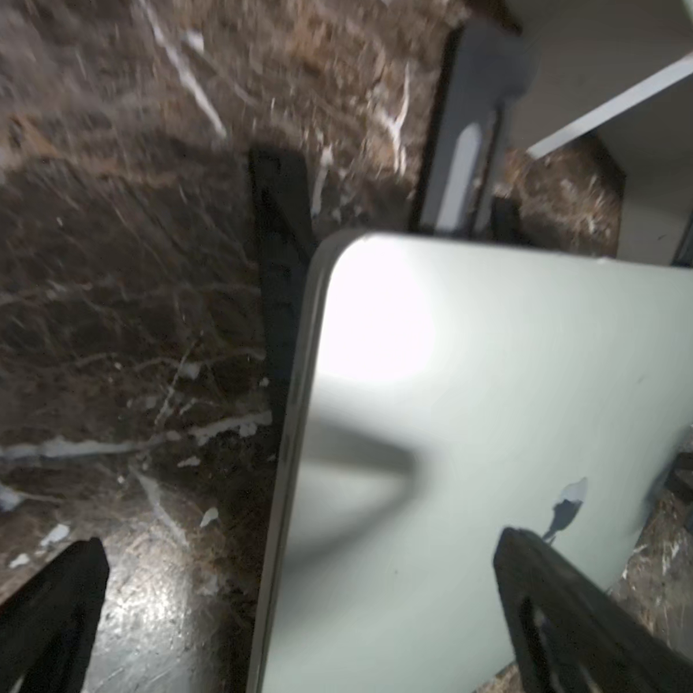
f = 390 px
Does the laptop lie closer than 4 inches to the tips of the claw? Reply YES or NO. YES
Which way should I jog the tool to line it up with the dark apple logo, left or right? right
